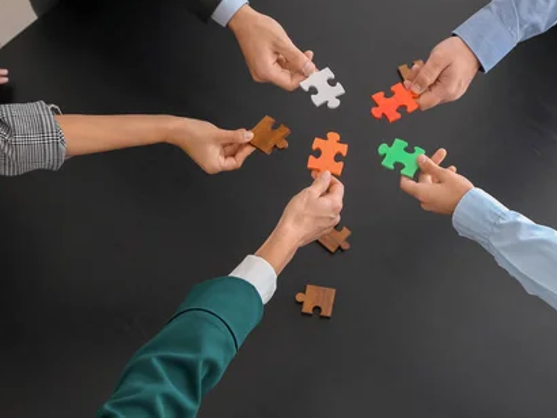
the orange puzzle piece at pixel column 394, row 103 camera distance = 4 feet
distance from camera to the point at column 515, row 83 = 5 feet
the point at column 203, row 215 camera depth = 4 feet
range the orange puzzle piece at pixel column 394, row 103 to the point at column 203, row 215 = 1 foot
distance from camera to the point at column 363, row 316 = 4 feet
